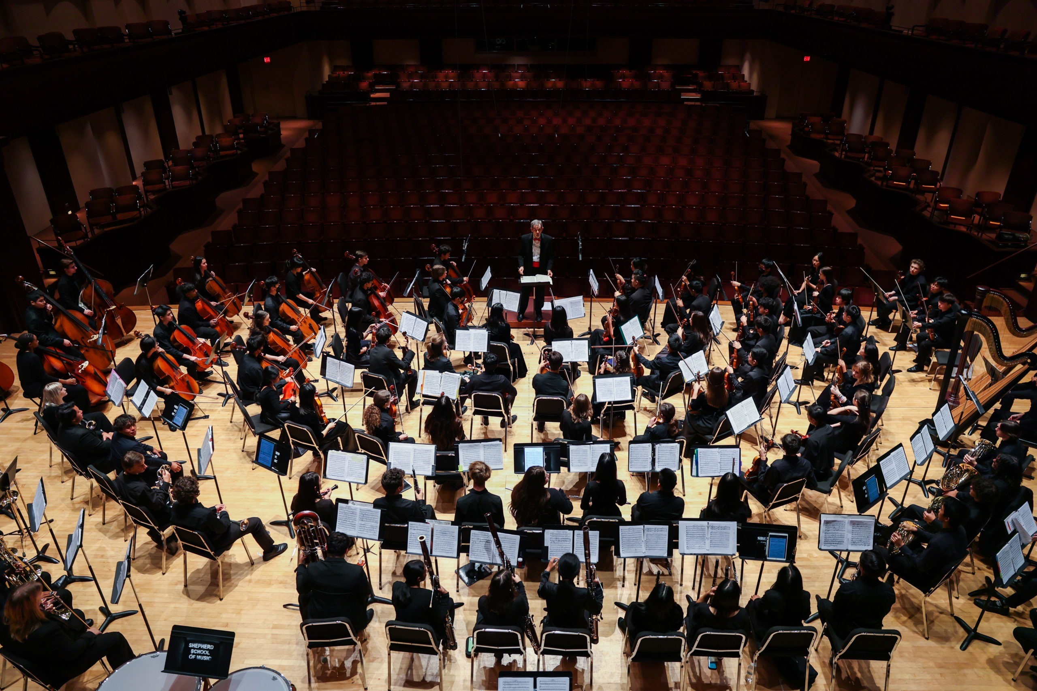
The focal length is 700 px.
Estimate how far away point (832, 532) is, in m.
5.21
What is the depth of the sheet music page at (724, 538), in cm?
516.0
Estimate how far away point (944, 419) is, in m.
6.60
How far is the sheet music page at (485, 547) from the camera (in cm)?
527.3
